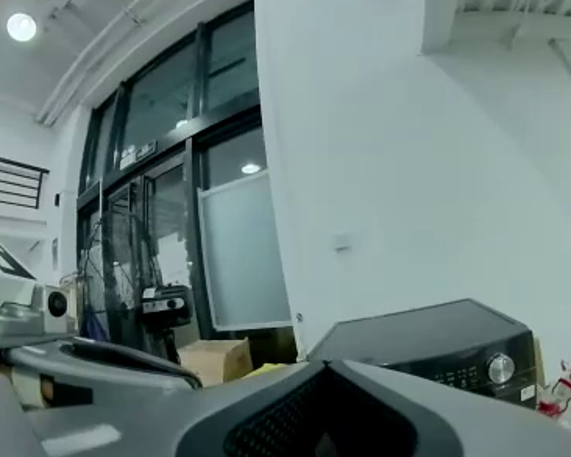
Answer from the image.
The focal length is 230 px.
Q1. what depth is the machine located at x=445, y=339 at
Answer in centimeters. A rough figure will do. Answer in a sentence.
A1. The z-distance from the camera to the machine located at x=445, y=339 is 46 centimeters.

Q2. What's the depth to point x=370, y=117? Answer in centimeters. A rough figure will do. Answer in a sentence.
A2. In camera coordinates, point x=370, y=117 has a depth of 130 centimeters.

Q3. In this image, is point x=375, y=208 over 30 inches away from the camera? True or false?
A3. True

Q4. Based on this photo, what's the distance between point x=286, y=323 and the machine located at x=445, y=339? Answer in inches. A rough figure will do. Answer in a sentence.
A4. The Euclidean distance from point x=286, y=323 to the machine located at x=445, y=339 measures 54 inches.

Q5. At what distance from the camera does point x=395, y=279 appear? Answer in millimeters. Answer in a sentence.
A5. The distance from the camera to point x=395, y=279 is 1130 millimeters.

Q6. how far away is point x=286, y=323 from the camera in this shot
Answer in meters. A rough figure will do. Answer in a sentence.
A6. The camera is separated from point x=286, y=323 by 1.69 meters.

